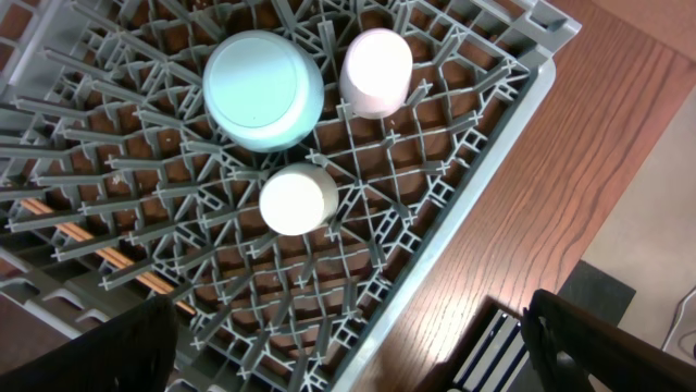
### Quick one: is the chopstick leftward of the tool tip? Answer yes or no.
yes

### would 50 cm of forward travel leave the gripper short of the light-blue bowl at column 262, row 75
Answer yes or no.
no

### Forward distance along the tool axis, fingertips to the chopstick? Report lengths in centimetres.
27.0 cm

### How do I reposition the tool tip sideways and up or down so it's aimed at the light-blue bowl? Report lengths in centimetres.
left 7.6 cm, up 3.6 cm

